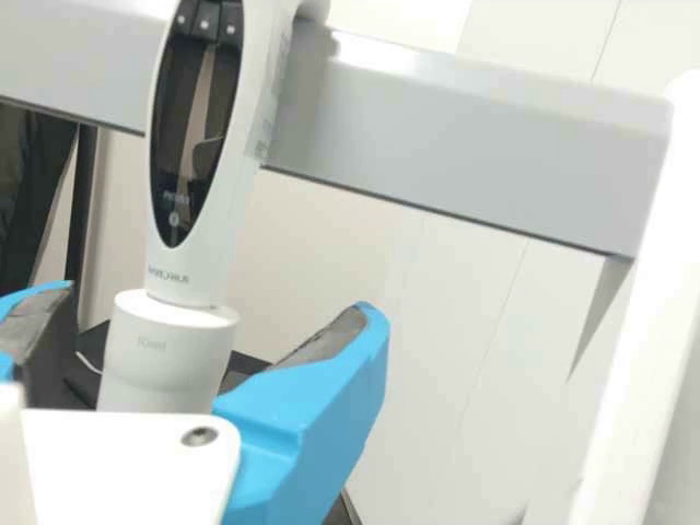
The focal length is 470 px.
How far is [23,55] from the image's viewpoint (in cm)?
17.2

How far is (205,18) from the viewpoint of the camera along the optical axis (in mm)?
122

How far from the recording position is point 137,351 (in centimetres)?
13.0

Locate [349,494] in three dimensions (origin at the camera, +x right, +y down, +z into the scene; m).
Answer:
(-0.005, 0.226, 0.466)

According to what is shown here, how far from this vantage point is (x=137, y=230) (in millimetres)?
1013

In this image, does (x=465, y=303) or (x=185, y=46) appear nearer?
(x=185, y=46)

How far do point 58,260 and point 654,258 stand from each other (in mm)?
1182

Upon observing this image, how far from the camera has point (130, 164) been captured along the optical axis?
0.986m

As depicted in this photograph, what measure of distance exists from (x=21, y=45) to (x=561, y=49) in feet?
0.899

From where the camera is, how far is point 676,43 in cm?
22.4

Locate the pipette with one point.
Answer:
(237, 218)

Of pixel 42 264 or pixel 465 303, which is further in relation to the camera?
pixel 42 264

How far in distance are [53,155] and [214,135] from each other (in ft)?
3.504

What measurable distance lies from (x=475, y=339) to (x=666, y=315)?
182 millimetres

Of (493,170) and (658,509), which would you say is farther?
(658,509)

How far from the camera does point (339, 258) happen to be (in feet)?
3.211

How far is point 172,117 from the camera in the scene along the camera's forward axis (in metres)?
0.129

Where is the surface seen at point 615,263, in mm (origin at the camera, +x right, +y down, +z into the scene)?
(86, 0, 158)

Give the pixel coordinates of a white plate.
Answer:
(120,470)
